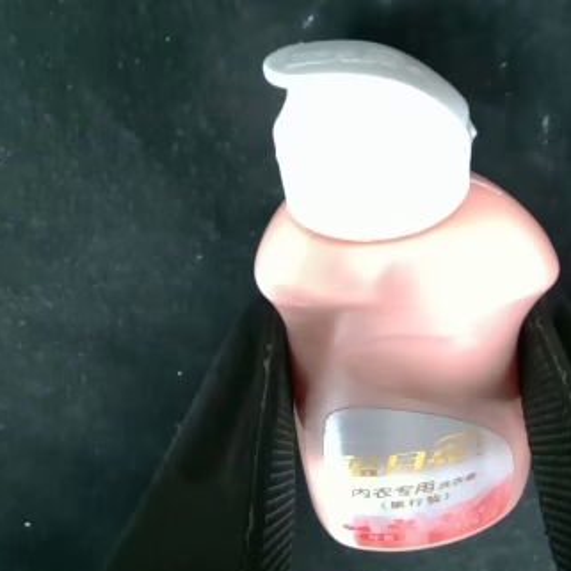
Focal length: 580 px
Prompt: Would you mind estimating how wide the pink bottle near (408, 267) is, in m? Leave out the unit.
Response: 0.047

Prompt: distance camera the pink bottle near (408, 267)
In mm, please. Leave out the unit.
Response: 93

